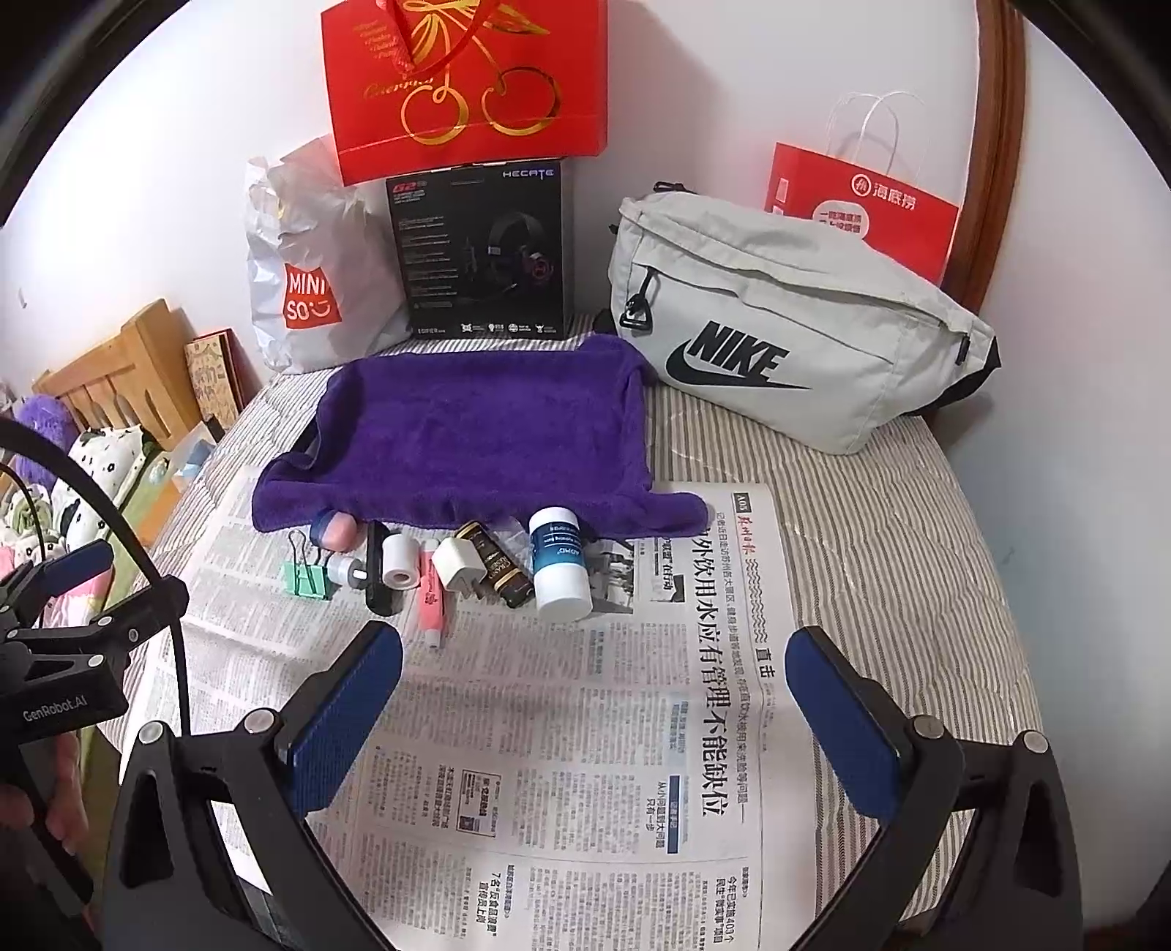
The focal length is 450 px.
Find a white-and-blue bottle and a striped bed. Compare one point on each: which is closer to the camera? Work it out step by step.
White-and-blue bottle: at (559, 561), depth ≈ 29.2 cm
Striped bed: at (878, 527), depth ≈ 35.2 cm
Comparison: 29.2 < 35.2
Closer: white-and-blue bottle
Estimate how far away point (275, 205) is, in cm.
30.3
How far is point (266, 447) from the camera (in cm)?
42.6
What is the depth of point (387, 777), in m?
0.213
